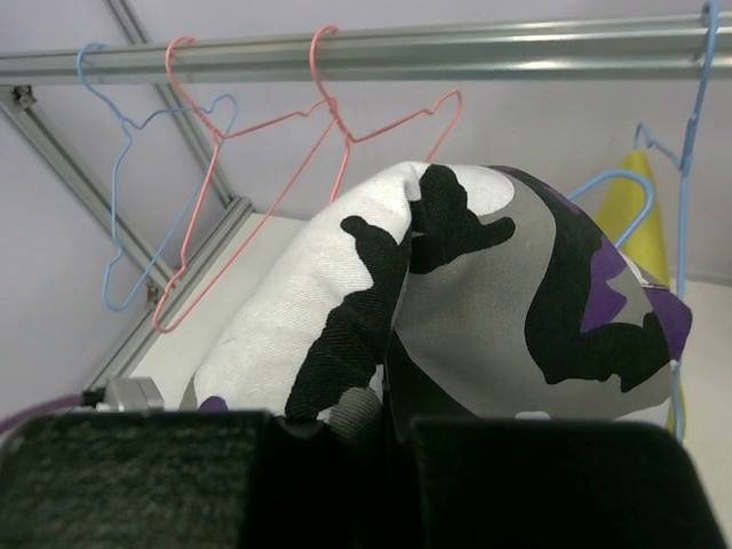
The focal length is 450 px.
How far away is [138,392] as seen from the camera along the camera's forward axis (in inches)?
10.11

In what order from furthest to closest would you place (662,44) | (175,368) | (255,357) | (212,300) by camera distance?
(212,300) → (175,368) → (662,44) → (255,357)

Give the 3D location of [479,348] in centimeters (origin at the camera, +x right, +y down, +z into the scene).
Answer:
(3.3, 2.2, 13.6)

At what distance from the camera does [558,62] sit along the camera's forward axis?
0.978 feet

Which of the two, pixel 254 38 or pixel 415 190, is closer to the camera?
pixel 415 190

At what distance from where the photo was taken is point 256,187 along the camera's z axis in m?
1.04

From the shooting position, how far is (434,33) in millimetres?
327

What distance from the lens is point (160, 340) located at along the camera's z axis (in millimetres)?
886

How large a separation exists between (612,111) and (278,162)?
630mm

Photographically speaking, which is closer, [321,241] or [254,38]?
[321,241]

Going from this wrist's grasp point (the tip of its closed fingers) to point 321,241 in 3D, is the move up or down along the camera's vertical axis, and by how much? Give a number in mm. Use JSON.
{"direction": "up", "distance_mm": 25}

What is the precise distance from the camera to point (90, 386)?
31.96 inches

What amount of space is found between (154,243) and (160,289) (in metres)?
0.11

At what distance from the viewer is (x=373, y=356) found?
3.50 inches

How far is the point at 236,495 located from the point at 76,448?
13 mm

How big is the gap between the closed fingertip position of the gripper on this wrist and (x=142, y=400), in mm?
171

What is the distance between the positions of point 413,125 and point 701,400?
57.6 centimetres

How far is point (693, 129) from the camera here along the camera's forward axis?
0.954 ft

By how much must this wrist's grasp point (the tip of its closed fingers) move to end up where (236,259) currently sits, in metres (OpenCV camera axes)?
(-0.302, -0.058, 0.856)

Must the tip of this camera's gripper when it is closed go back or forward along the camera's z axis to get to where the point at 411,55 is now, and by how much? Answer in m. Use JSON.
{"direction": "forward", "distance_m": 0.188}

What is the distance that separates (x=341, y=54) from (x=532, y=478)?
38.1cm

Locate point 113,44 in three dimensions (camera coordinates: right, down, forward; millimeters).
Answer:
(-460, -417, 790)

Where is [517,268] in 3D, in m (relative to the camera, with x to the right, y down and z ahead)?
(0.043, -0.003, 0.131)

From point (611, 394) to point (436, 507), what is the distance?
0.13 m

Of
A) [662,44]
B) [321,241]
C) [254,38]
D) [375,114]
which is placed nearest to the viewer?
[321,241]

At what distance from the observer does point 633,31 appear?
0.27m
